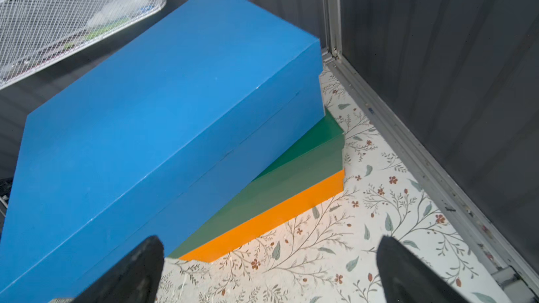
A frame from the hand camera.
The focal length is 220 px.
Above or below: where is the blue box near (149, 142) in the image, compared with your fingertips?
above

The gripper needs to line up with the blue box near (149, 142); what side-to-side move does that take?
11.9 centimetres left

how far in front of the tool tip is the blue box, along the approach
11.6 centimetres

